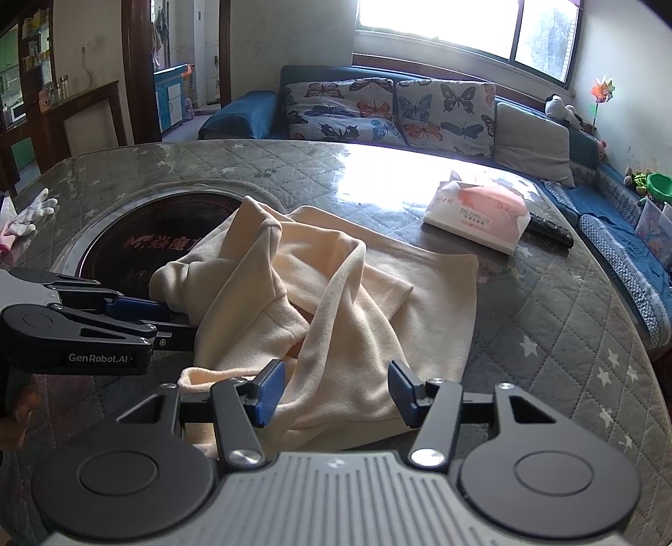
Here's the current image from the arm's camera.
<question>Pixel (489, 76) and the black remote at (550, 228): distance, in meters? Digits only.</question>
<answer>2.60</answer>
